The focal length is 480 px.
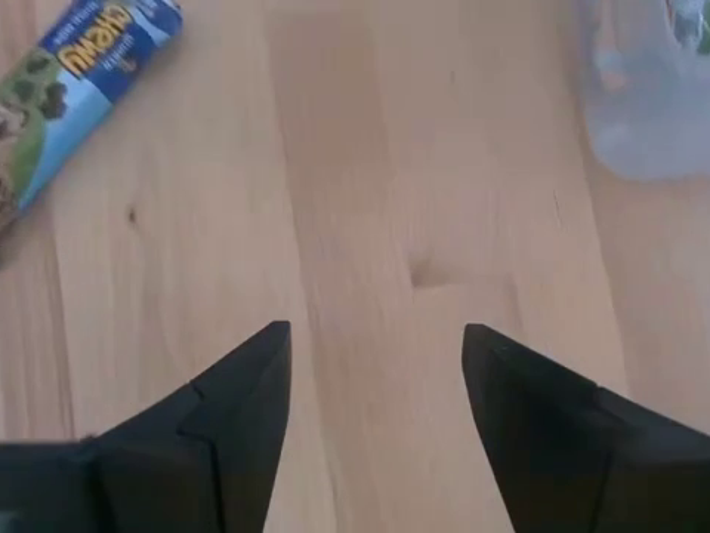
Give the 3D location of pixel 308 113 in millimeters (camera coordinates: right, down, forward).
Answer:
(-21, -67, 208)

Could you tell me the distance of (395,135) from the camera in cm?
21.4

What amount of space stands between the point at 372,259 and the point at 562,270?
89 mm

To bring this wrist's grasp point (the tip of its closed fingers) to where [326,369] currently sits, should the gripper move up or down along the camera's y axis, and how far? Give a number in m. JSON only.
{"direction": "down", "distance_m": 0.024}

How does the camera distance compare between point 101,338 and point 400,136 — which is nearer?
point 101,338

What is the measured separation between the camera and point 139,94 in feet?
0.644

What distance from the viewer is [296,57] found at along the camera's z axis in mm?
210

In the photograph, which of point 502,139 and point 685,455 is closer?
point 685,455

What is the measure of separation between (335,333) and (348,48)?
0.128m

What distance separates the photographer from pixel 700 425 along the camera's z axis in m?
0.223

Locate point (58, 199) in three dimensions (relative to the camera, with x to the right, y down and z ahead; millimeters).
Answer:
(-119, -27, 186)

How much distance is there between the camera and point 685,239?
0.234 meters

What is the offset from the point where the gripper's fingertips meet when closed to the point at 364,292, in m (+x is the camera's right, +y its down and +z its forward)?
(-0.003, -0.008, 0.093)

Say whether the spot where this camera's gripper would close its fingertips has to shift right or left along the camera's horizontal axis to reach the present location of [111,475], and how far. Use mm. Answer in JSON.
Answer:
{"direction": "left", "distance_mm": 25}

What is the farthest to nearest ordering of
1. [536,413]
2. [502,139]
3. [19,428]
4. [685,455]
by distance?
1. [502,139]
2. [19,428]
3. [536,413]
4. [685,455]

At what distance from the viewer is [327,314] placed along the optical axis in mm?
199

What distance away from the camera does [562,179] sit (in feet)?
0.742

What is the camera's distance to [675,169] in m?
0.238

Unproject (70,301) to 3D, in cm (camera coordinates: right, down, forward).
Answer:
(-11.1, 1.4, 18.2)

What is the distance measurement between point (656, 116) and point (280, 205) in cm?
19.0

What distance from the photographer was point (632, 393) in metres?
0.219

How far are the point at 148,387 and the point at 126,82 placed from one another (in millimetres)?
123

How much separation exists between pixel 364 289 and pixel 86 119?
0.129m

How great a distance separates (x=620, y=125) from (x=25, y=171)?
0.847 ft

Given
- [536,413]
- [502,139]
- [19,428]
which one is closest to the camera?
[536,413]

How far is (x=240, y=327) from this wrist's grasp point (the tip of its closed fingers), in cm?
9.9
